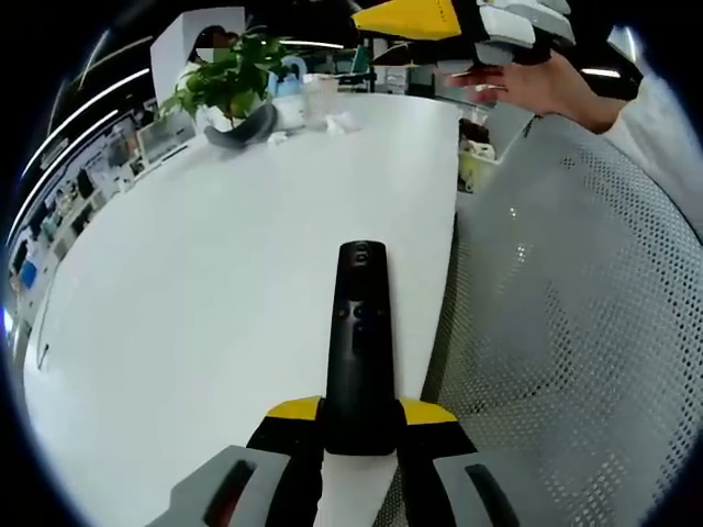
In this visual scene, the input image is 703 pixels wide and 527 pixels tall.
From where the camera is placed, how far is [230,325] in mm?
153

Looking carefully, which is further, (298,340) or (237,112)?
(237,112)

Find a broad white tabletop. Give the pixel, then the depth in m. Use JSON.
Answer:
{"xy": [198, 286], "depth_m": 0.175}

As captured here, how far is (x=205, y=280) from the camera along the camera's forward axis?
17.9 centimetres

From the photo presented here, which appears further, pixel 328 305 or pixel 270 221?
pixel 270 221

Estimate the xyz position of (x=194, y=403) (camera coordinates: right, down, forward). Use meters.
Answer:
(-0.117, 0.084, 0.113)

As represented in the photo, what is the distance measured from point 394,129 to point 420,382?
0.522 meters

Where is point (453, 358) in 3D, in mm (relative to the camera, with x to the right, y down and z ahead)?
(64, 55, 153)

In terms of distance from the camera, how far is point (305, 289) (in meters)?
0.173

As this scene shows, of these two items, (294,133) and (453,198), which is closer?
(453,198)

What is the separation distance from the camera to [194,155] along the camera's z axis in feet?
1.486

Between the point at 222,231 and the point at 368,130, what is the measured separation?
15.38 inches

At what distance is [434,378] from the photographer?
147 millimetres

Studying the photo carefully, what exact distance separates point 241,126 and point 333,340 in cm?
58.1

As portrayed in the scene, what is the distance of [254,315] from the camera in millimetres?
158

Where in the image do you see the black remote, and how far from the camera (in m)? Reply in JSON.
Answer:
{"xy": [359, 340], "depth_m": 0.117}

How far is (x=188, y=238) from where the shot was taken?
0.217 metres

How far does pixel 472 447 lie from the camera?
6.0cm

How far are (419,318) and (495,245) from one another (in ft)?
0.304
